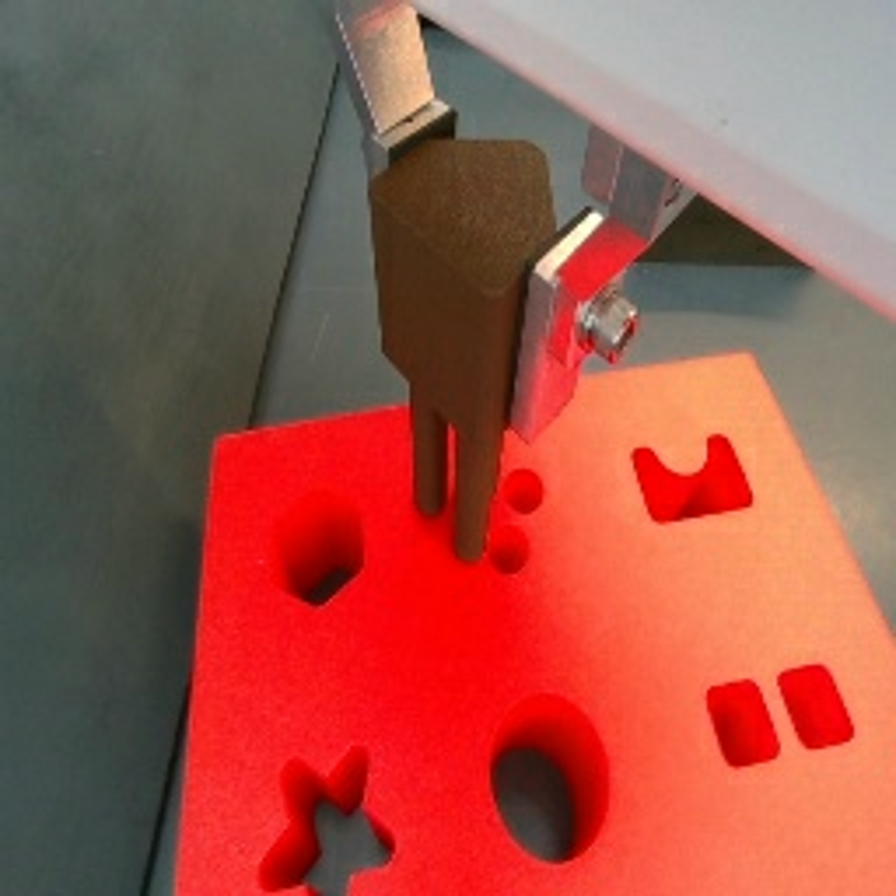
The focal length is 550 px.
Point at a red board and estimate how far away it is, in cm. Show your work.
Position in the image: (708, 663)
Endpoints: (201, 626), (883, 626)
Apparent size = 883 − 201 = 682 px
Real size ≈ 23.0 cm
Distance = focal length × real size ÷ apparent size = 550 × 23.0 ÷ 682 = 18.5 cm
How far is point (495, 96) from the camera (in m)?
0.42
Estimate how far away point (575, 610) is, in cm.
18.6
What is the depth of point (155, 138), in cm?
27.7
